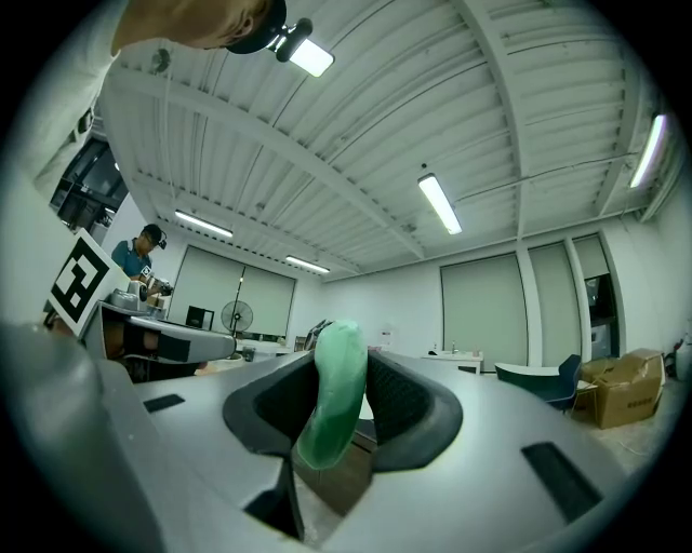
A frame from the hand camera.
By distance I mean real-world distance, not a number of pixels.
[INFO] Distance (the spot at (465, 215), the spot at (198, 286)): 5.95 m.
[INFO] farther one between the spot at (226, 325) and the spot at (437, 159): The spot at (226, 325).
[INFO] est. distance the spot at (422, 313) to the spot at (226, 325): 4.57 m.
[INFO] the spot at (351, 216) range from camera: 2.55 m.
[INFO] the spot at (324, 142) ↔ the spot at (437, 159) distance: 1.19 m.
